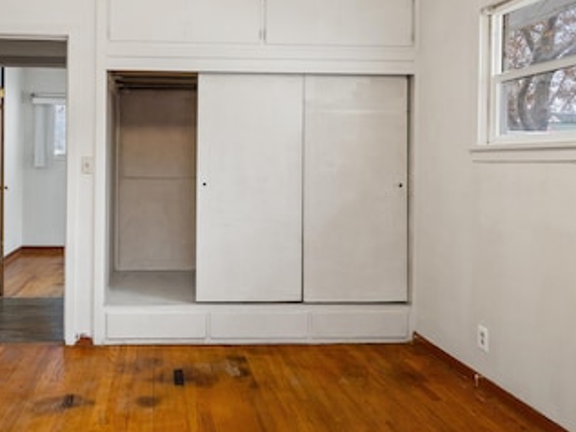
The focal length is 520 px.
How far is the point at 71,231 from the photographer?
126 inches

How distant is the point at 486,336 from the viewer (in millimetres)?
3124

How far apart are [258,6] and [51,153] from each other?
4.21 metres

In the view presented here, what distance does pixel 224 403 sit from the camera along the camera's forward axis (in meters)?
2.71

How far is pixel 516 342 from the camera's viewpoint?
2.89m

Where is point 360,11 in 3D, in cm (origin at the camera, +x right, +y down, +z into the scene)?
(47, -137, 348)

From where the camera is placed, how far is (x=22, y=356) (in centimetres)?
305

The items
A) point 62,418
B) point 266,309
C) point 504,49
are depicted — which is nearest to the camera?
point 62,418

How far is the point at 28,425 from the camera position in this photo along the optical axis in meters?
2.30

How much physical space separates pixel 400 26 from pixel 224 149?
1.45 metres

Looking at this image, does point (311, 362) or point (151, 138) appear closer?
point (311, 362)

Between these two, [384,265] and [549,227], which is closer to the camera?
[549,227]

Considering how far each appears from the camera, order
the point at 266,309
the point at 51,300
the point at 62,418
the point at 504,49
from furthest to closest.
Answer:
the point at 51,300, the point at 266,309, the point at 504,49, the point at 62,418

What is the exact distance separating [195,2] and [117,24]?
0.54 metres

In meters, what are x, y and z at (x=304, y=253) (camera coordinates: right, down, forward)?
(0.08, 0.23, 3.61)

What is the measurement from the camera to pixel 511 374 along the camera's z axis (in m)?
2.95

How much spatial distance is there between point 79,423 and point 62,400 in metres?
0.27

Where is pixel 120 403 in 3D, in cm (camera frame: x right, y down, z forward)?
(-85, 93, 259)

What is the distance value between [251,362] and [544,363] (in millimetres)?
1488

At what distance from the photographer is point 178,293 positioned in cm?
371

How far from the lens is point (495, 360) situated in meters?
3.06

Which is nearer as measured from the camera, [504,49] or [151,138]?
[504,49]

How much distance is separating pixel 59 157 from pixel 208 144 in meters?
3.85
